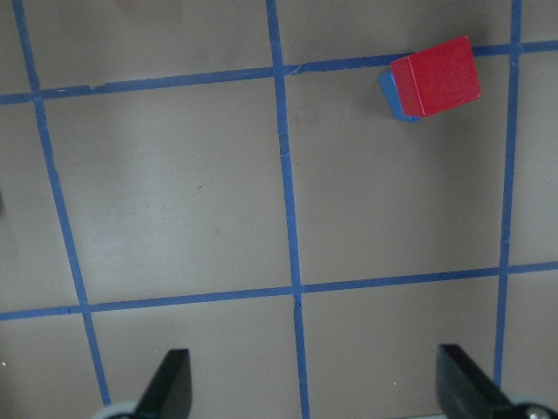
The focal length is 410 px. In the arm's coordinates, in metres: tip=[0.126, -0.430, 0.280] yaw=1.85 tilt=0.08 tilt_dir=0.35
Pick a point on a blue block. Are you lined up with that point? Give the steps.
Blue block: pixel (391, 95)
Spot straight below the gripper: (290, 213)
Error right in the image ≈ 0.098 m
Error up in the image ≈ 0.118 m
Image right, in the arm's axes = (cos(yaw), sin(yaw)) = (cos(1.85), sin(1.85)) = (-0.276, 0.961)
Image up, in the arm's axes = (-sin(yaw), cos(yaw)) = (-0.961, -0.276)
Move = error right × image right + error up × image up = 0.098 × (-0.276, 0.961) + 0.118 × (-0.961, -0.276) = (-0.140, 0.062) m
New position = tip + move = (0.126, -0.430) + (-0.140, 0.062) = (-0.014, -0.368) m
Distance to move = √((-0.140)² + 0.062²) = 0.153 m
Lined up (within 0.02 m)? 0.153 ≥ 0.02, so no
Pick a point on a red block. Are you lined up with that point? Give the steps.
Red block: pixel (437, 75)
Spot straight below the gripper: (290, 213)
Error right in the image ≈ 0.116 m
Error up in the image ≈ 0.128 m
Image right, in the arm's axes = (cos(yaw), sin(yaw)) = (cos(1.85), sin(1.85)) = (-0.276, 0.961)
Image up, in the arm's axes = (-sin(yaw), cos(yaw)) = (-0.961, -0.276)
Move = error right × image right + error up × image up = 0.116 × (-0.276, 0.961) + 0.128 × (-0.961, -0.276) = (-0.155, 0.076) m
New position = tip + move = (0.126, -0.430) + (-0.155, 0.076) = (-0.029, -0.354) m
Distance to move = √((-0.155)² + 0.076²) = 0.173 m
Lined up (within 0.02 m)? 0.173 ≥ 0.02, so no
